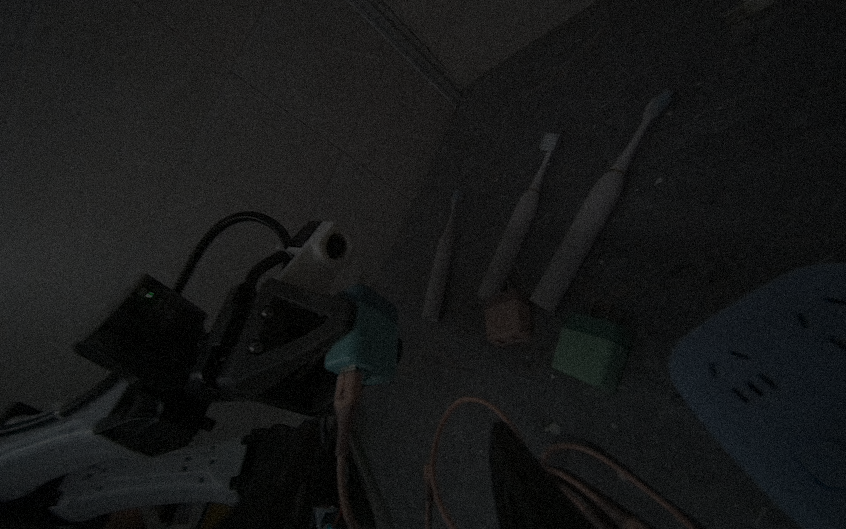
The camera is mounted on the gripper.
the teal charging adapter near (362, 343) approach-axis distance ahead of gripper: 6.3 cm
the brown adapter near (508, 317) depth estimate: 29.0 cm
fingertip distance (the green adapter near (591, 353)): 17.8 cm
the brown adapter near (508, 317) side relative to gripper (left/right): right
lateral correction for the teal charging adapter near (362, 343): left
